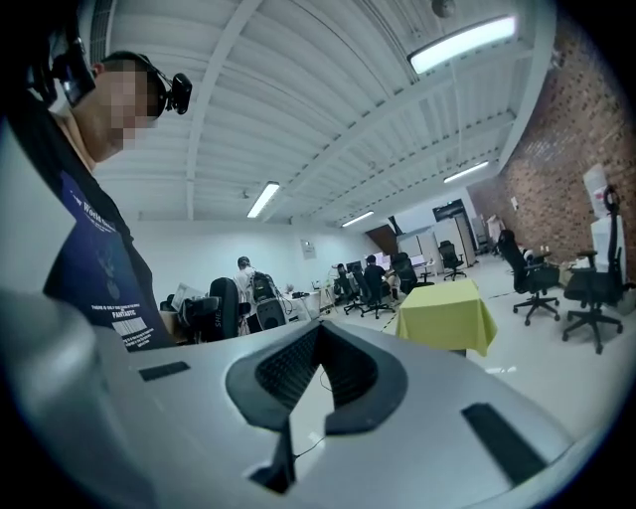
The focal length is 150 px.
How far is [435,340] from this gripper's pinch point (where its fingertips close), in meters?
1.328

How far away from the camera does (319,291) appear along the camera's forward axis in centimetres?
375.6

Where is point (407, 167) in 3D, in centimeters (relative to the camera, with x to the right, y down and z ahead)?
(174.1, -166.1, 249.5)

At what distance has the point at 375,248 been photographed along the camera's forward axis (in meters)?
6.905

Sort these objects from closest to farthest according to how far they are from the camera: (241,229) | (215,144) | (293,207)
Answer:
(215,144) < (241,229) < (293,207)

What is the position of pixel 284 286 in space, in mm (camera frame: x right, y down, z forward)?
(-878, 884, 3649)

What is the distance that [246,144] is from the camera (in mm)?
1615

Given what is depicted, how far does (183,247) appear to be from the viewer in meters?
2.436

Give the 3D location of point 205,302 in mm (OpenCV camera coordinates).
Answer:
(-196, 88, 214)

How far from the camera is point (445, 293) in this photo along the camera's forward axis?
103.3 cm

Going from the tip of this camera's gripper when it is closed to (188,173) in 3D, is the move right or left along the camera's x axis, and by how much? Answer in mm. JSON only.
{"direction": "left", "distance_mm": 1748}

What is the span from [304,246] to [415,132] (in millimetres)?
3673

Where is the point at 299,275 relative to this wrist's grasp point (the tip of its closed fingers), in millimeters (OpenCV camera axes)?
(-540, 607, 3900)

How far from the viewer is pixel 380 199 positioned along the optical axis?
444.1 cm

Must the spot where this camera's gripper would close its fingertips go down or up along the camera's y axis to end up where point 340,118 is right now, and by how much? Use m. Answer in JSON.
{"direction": "up", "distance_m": 1.722}

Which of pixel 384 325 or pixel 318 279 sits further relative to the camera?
pixel 318 279

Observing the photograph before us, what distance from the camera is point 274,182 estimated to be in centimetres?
201.9

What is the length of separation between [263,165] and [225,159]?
23.44 inches

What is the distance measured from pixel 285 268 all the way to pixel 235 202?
6.563ft

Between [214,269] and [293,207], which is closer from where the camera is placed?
[214,269]

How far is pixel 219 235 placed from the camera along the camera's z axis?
297.8 centimetres

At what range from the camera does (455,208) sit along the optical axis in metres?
6.442

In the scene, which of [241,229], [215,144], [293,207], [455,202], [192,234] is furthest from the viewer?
[455,202]

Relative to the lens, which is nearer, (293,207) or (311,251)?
(293,207)

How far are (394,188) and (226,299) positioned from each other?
4620mm

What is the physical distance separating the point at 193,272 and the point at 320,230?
3749 mm

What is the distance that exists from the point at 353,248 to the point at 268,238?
3354 millimetres
